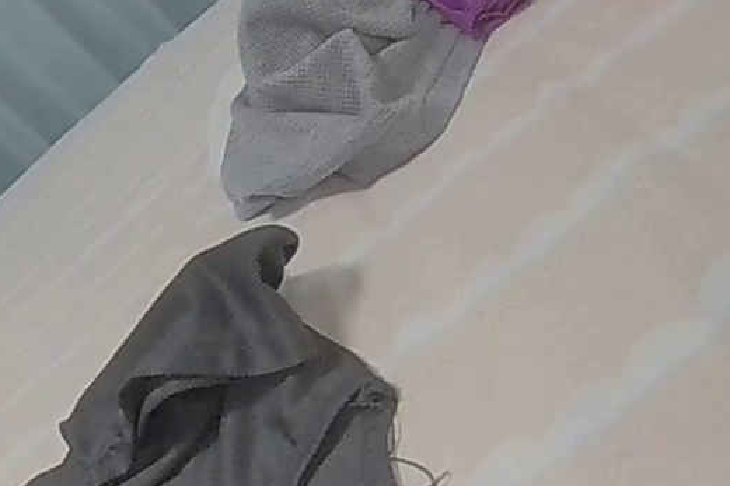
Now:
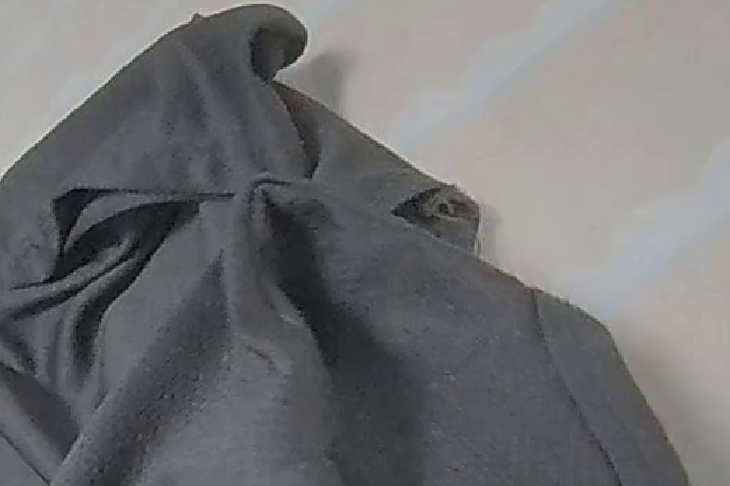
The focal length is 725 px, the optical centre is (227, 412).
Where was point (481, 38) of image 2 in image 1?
[571, 384]
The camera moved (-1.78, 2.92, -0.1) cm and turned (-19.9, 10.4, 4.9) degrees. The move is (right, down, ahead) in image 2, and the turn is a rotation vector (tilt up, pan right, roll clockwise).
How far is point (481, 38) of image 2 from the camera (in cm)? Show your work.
In image 1: (571, 384)
Lens distortion: too large to triangulate
Estimated depth: about 20.2 cm
